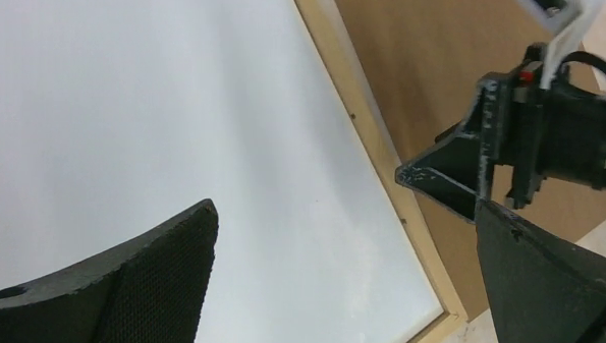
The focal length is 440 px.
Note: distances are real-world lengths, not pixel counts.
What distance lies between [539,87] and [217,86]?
23.3 centimetres

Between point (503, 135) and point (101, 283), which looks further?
point (503, 135)

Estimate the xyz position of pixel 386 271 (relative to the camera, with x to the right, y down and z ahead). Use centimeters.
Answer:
(7.4, 8.8, 38.6)

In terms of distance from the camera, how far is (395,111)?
40.2cm

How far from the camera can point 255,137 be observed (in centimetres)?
35.9

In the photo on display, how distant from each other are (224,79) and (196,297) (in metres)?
0.251

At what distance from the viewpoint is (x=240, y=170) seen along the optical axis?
0.353m

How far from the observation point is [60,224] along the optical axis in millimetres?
311

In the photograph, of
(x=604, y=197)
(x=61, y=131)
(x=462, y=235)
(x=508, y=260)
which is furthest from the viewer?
(x=604, y=197)

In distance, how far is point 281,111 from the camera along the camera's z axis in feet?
1.207

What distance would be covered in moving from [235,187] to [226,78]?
0.087m

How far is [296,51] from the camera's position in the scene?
1.234ft

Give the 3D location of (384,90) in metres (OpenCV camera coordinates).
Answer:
(0.076, -0.075, 0.400)

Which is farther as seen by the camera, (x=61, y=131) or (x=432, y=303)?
(x=432, y=303)

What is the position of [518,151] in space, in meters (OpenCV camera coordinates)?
(0.135, -0.013, 0.263)

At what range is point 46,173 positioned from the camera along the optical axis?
0.311 m

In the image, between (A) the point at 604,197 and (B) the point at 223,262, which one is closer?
(B) the point at 223,262

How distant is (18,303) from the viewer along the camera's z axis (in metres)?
0.068

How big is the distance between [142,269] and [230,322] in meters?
0.260

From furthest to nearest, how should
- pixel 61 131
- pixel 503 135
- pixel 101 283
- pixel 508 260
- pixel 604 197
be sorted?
pixel 604 197, pixel 61 131, pixel 503 135, pixel 508 260, pixel 101 283

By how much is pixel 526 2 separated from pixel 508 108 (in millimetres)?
64

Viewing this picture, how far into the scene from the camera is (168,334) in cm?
11.1

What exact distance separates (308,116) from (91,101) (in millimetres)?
162
